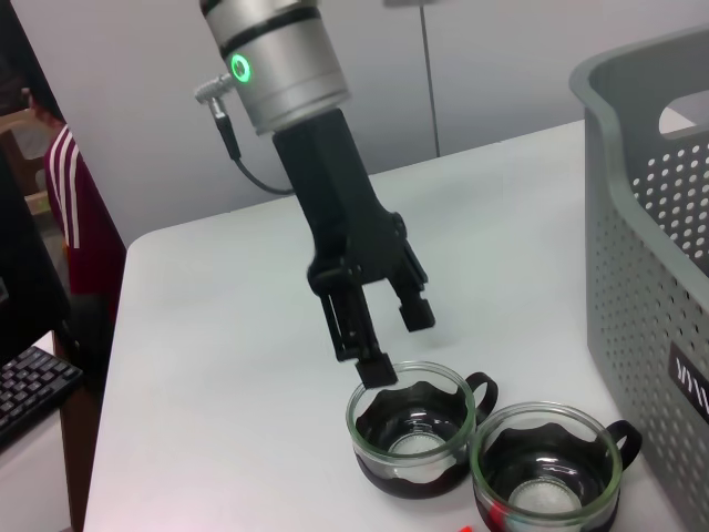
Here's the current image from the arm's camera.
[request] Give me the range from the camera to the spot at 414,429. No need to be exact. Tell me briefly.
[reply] Approximately 42 centimetres.
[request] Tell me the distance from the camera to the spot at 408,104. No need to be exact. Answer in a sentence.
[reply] It's about 74 centimetres away.
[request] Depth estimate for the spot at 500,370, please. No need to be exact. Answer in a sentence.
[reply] The camera is 46 centimetres from the spot at 500,370.
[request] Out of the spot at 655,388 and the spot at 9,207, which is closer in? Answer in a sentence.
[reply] The spot at 655,388 is nearer the lens.
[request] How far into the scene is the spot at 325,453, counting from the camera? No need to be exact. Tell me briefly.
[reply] About 43 centimetres from the camera.
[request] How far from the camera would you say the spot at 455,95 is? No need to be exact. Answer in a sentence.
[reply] It's roughly 74 centimetres from the lens.
